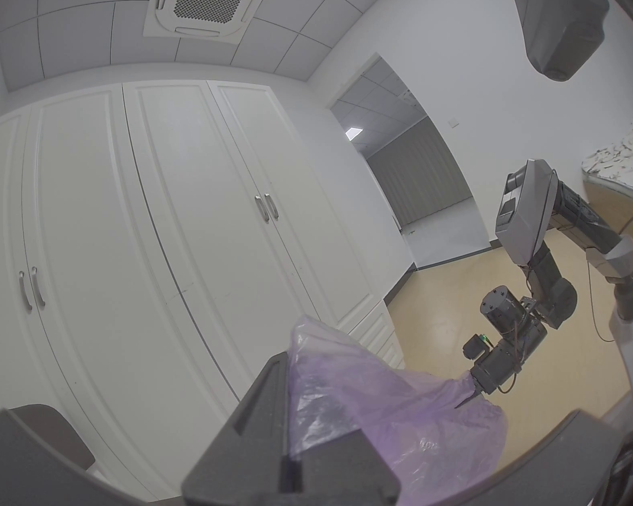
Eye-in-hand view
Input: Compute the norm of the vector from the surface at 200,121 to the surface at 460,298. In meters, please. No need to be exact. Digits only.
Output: 1.94
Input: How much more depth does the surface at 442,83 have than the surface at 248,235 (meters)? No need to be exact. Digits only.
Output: 0.83
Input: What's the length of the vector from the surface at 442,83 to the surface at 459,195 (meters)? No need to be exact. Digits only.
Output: 4.90
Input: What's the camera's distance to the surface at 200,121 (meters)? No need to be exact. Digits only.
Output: 0.67
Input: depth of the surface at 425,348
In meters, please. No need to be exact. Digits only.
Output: 1.13
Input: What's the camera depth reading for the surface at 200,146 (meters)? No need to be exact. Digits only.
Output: 0.64
